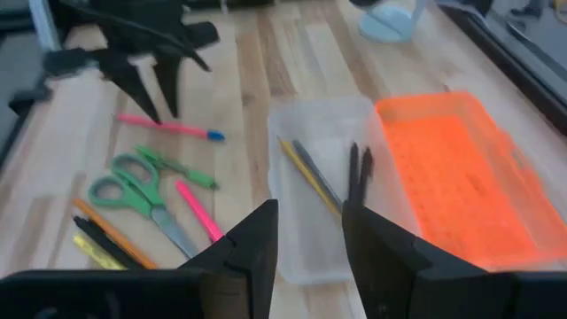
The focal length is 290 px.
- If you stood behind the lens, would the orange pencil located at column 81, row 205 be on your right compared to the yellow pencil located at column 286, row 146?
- No.
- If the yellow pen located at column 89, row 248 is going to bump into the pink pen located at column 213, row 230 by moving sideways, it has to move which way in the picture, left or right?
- Right.
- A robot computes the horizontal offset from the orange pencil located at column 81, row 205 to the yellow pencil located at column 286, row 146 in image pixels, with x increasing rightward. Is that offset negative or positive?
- Positive.
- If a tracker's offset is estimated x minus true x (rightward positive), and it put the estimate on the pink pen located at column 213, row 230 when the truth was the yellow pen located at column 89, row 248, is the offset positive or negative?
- Positive.
